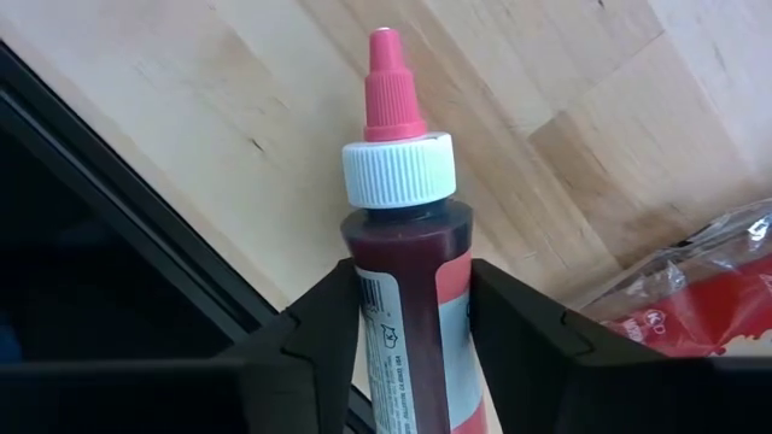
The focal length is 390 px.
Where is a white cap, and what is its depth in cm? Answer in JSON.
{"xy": [401, 170], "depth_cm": 8.6}
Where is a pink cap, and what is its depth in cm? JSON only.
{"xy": [395, 121], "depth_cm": 8.8}
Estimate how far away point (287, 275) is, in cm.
13.4
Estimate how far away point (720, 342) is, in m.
0.114
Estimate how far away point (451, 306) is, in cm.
9.1
